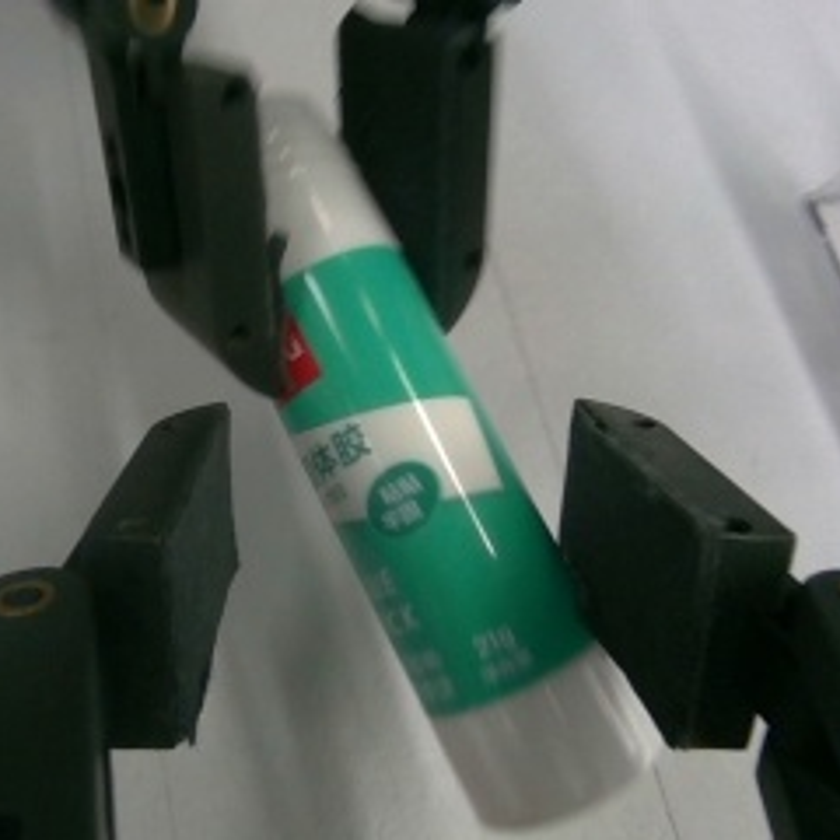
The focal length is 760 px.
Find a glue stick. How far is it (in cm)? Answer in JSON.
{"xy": [547, 733], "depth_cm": 8.4}
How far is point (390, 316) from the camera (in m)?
0.096
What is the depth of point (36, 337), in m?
0.148
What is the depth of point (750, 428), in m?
0.186
